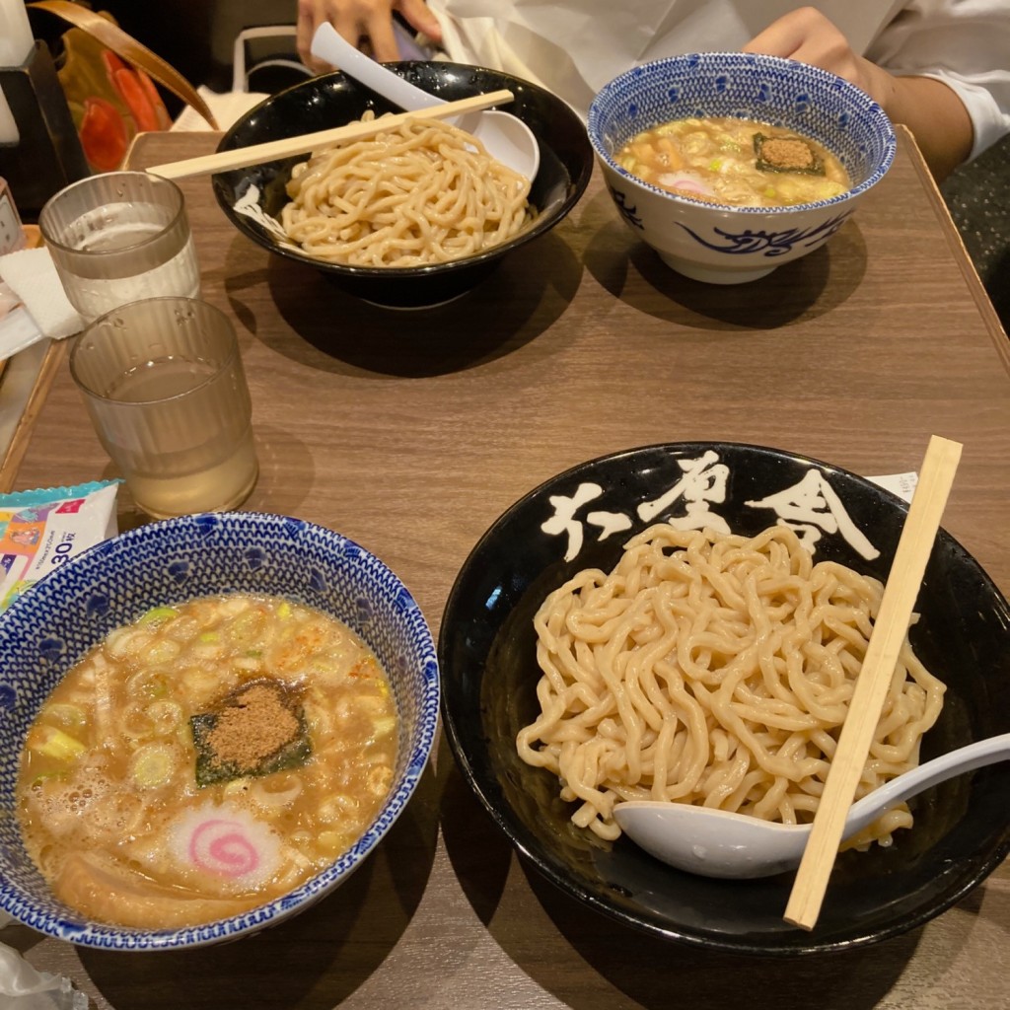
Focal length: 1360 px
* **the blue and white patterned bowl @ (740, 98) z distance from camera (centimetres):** 83.0
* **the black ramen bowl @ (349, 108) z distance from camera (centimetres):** 83.0
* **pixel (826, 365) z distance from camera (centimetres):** 72.3
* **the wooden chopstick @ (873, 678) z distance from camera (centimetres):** 53.0
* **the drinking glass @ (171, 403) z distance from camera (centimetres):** 59.6
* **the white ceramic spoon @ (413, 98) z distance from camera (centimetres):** 82.4
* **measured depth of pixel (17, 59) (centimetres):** 89.1
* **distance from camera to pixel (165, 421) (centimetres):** 60.3
